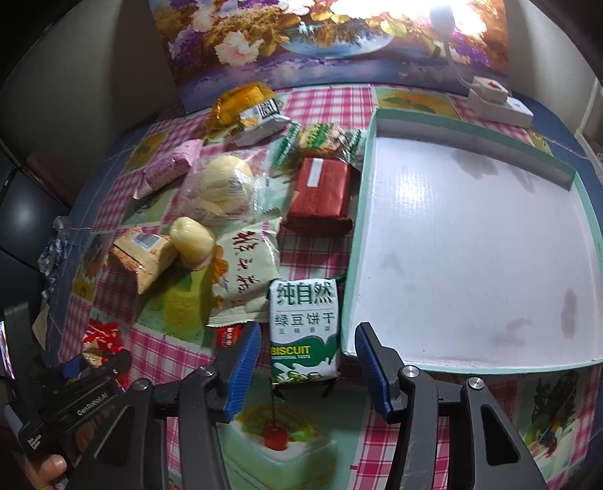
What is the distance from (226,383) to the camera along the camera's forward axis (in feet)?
0.233

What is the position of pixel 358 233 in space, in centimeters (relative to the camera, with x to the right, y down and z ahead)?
(3.5, -2.1, 14.9)

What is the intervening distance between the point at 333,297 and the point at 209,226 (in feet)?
0.499

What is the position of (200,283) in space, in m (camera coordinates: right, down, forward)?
(-0.095, 0.016, 0.194)

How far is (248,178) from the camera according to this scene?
19.2cm

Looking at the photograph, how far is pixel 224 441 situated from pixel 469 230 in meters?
0.260

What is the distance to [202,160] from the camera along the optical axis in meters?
0.199

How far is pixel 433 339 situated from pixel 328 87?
359 mm

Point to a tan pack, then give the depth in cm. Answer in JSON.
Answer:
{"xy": [141, 252], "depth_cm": 18.1}

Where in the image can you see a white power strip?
(497, 101)

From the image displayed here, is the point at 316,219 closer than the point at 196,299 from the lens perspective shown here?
Yes

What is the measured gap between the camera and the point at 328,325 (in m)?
0.126

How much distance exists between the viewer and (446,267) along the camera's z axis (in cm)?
14.9

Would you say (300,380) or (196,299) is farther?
(196,299)

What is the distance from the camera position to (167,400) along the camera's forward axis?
6.3 cm

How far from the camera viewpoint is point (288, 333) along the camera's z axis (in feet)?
0.407

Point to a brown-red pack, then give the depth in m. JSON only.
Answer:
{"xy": [320, 192], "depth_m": 0.170}

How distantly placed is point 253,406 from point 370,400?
83 millimetres

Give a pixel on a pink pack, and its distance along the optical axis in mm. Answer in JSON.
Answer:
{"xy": [169, 166], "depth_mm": 237}

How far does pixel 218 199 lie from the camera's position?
0.193 m

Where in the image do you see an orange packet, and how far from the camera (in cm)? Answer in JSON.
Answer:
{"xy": [241, 101], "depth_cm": 25.6}

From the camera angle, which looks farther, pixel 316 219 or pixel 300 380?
pixel 316 219

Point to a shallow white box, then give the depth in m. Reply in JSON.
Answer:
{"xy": [470, 245], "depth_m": 0.150}
